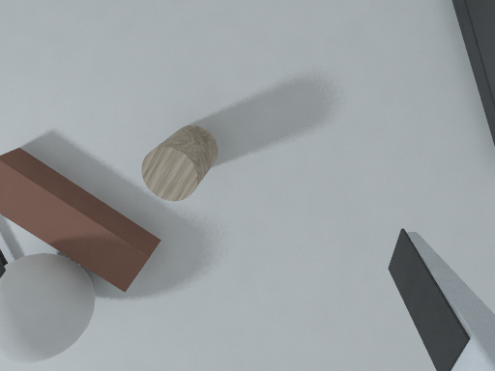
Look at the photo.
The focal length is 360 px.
### Which direction and how far sideways to align the fingertips with the block?
left by 7.5 cm

### Follow the gripper's pointing line: does it get within 4 cm of the surface at 327,96?
nope

### If we only count the gripper's forward direction, how far is the surface at 486,187 from the fingertips?
5.5 cm

### What depth would a depth sensor at the camera report for the ball?
17.4 cm

### Is the tool tip closer to the cylinder or the surface at 254,240?
the cylinder

